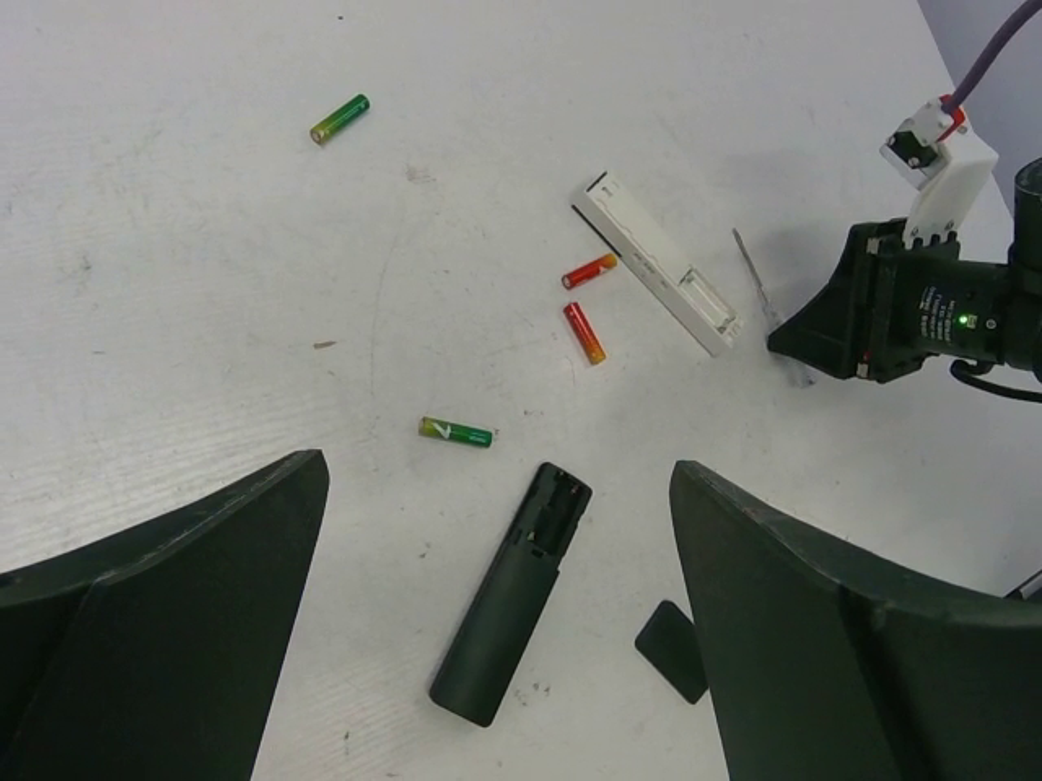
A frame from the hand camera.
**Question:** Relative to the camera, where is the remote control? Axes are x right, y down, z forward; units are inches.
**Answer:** (-0.1, 4.3, 14.2)

